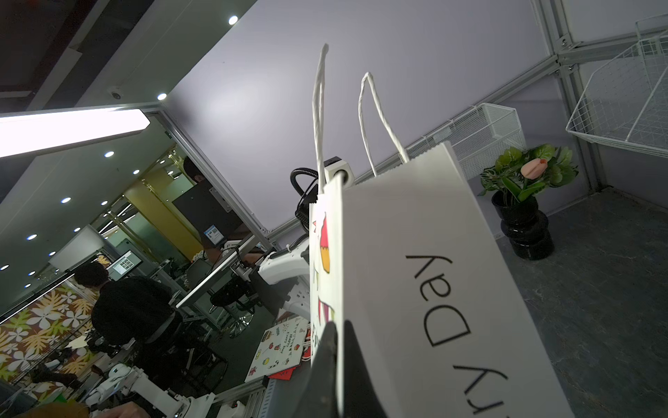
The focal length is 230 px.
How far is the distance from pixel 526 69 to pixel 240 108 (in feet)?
2.65

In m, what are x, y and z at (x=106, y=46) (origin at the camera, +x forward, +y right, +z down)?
(1.928, -1.896, -1.206)

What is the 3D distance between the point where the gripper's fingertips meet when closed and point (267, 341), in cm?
110.6

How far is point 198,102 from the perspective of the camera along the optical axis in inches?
28.82

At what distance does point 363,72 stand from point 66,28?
2.21 metres

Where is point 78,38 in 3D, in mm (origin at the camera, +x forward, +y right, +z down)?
(1602, -1768, -1050)

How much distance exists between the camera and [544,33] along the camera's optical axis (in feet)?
1.91

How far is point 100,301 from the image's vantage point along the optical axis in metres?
2.05

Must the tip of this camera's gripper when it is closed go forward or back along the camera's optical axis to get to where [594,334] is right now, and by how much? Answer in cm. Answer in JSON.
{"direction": "forward", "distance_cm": 35.8}

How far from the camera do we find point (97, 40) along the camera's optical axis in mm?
1846

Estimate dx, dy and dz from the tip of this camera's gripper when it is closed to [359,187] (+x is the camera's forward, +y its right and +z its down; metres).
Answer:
(0.006, 0.010, -0.057)

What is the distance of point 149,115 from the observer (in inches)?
27.42

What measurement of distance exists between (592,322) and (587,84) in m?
0.51

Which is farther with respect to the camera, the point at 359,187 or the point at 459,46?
the point at 459,46

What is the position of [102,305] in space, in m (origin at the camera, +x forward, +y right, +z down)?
(2.054, -2.048, 0.836)

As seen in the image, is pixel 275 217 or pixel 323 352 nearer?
pixel 323 352

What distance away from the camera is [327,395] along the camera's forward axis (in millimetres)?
61

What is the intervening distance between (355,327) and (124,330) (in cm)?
300.2

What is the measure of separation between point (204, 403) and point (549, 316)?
46.40 inches

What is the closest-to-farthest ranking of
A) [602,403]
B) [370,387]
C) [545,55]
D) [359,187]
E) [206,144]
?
[370,387]
[359,187]
[602,403]
[545,55]
[206,144]

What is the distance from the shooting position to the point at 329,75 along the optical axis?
2.189 feet

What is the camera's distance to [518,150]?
0.53 m

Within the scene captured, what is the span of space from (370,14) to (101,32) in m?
2.40

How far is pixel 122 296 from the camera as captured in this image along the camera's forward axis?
214.3cm

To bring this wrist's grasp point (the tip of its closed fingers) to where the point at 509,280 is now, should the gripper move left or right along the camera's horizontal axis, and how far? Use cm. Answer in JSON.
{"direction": "right", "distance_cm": 7.0}

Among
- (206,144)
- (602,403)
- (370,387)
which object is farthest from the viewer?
(206,144)

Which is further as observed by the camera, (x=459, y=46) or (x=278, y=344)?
(x=278, y=344)
